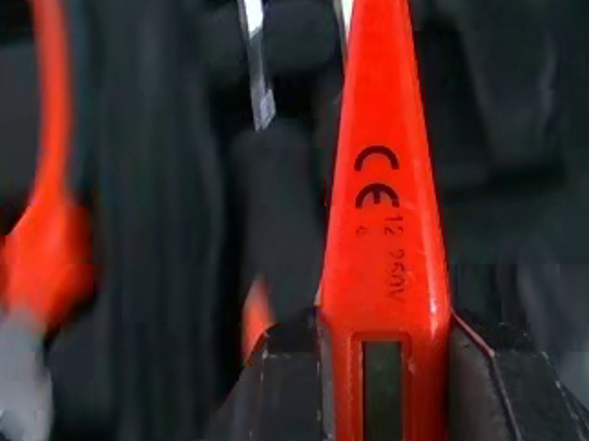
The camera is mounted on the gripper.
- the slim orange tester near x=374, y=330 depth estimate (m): 0.09
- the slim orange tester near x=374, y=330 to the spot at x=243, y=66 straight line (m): 0.11
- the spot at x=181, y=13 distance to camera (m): 0.18
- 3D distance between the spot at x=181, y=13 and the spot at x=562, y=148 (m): 0.10
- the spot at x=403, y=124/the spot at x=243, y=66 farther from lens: spot at x=243, y=66
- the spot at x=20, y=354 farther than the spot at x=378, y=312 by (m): 0.07
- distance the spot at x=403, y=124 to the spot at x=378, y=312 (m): 0.03
